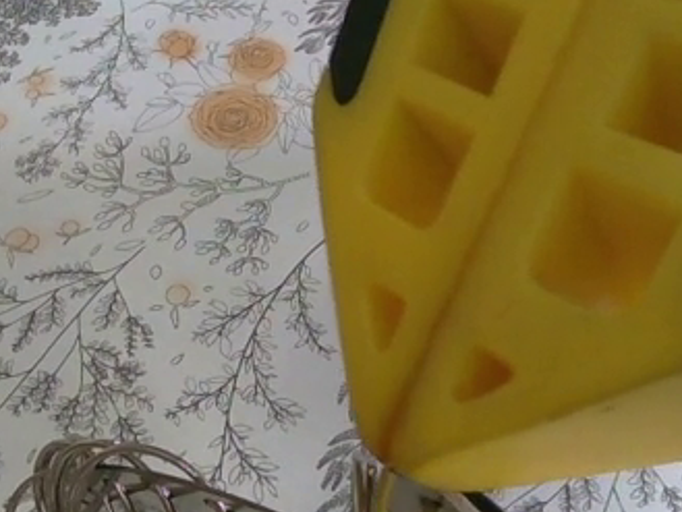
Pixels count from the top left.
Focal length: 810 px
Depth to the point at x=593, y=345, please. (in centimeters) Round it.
6
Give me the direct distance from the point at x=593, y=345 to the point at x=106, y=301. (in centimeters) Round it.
27
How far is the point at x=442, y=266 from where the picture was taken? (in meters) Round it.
0.07
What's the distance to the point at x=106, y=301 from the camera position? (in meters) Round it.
0.31
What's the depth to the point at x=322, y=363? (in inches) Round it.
12
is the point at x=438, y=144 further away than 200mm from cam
no
